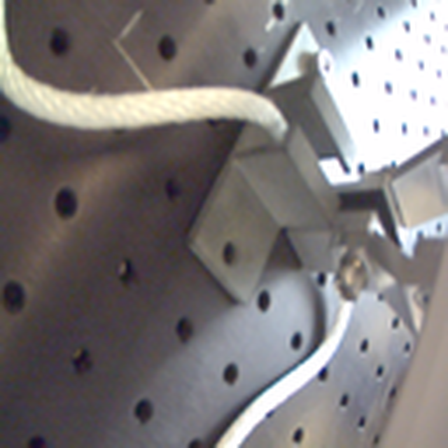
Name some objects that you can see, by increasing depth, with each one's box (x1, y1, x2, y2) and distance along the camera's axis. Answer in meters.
white rope: [0, 0, 287, 140]; 0.096 m
gray metal bracket: [189, 24, 354, 301]; 0.127 m
white rope: [217, 301, 354, 448]; 0.142 m

